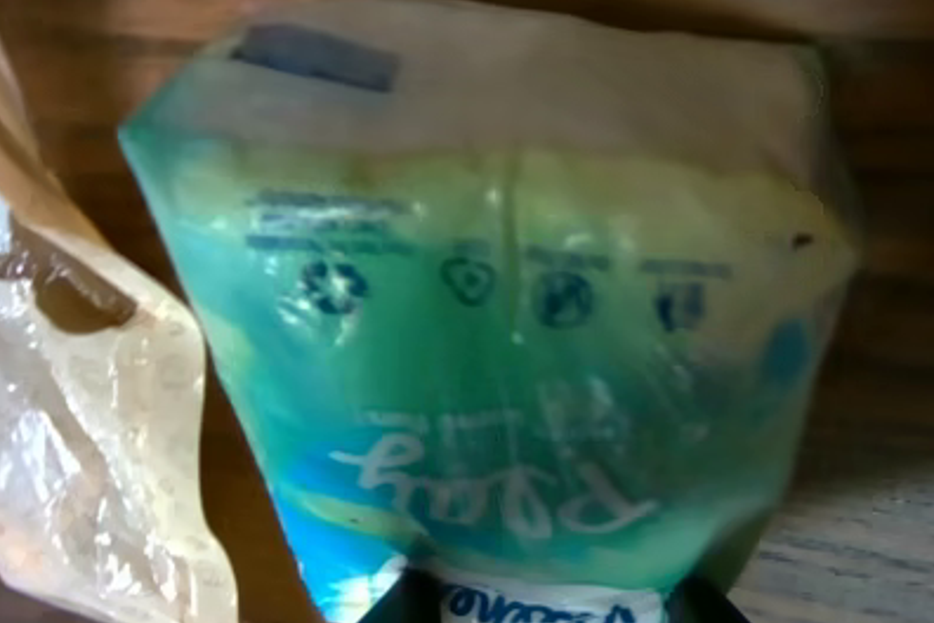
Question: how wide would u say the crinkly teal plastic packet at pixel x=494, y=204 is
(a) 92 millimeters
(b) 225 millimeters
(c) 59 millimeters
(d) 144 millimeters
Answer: c

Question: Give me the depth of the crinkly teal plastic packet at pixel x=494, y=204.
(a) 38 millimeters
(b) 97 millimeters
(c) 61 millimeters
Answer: c

